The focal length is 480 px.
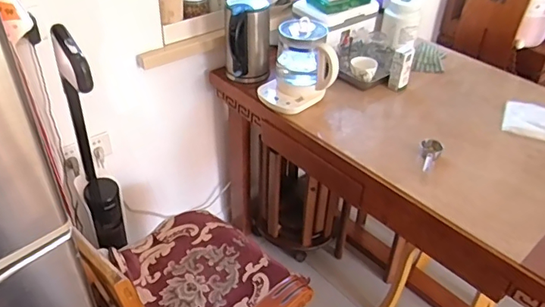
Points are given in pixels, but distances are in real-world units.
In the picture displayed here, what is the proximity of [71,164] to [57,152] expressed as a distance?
6.1 centimetres

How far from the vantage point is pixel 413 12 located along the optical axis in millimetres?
1695

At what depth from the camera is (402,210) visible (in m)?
1.222

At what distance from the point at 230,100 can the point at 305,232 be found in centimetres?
65.4

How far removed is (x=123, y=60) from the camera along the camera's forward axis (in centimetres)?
146.8

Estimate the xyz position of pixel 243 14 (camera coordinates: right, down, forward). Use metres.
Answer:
(-0.088, -0.420, 1.447)

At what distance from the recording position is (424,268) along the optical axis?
194.8 cm

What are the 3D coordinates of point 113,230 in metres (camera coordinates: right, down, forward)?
(-0.478, 0.229, 1.444)

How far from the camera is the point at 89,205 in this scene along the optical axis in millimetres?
1386

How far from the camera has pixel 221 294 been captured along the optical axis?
1.299m

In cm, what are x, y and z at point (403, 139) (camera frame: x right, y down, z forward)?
(39.0, -4.1, 143.1)

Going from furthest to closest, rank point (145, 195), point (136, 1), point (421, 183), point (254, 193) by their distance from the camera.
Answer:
point (254, 193) > point (145, 195) > point (136, 1) > point (421, 183)

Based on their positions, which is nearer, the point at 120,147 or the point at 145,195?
the point at 120,147

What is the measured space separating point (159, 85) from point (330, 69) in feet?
1.825

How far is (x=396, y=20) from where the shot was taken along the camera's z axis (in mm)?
1697

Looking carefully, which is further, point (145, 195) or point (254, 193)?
point (254, 193)

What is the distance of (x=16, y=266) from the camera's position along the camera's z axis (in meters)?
0.686

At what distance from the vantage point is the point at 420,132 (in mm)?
1457

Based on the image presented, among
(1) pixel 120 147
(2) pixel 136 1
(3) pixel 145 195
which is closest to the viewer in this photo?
(2) pixel 136 1

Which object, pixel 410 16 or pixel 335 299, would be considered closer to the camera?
pixel 410 16

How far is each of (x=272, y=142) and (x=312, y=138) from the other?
0.206 m

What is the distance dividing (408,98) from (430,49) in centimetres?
30.8

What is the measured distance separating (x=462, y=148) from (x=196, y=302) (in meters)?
0.848
